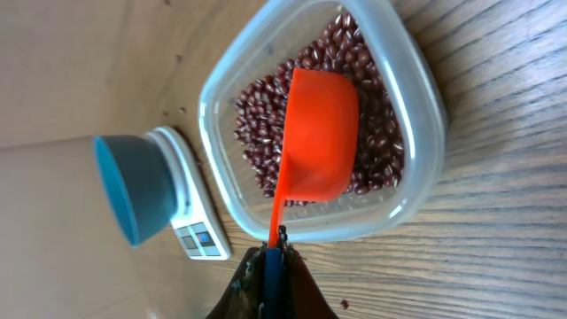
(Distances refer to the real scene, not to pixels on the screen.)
Pixel <297, 56> and pixel <33, 233> sit about 1.109 m from each other.
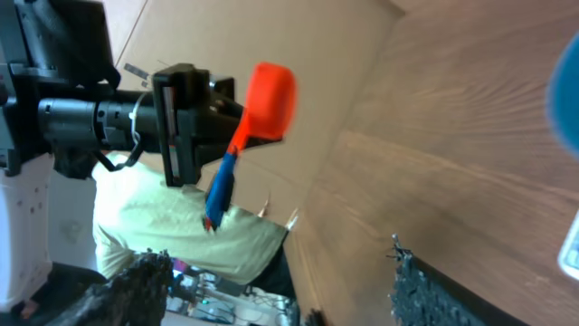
Pixel <72, 65> and pixel <513, 206> sit about 0.437 m from each other.
